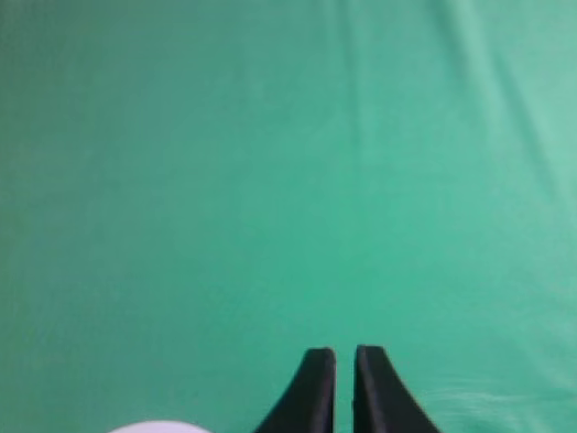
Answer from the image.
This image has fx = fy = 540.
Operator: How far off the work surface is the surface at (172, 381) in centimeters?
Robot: 0.0 centimetres.
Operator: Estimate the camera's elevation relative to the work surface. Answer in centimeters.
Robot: 33.8 centimetres.
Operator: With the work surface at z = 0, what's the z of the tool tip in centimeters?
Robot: 21.6 centimetres.
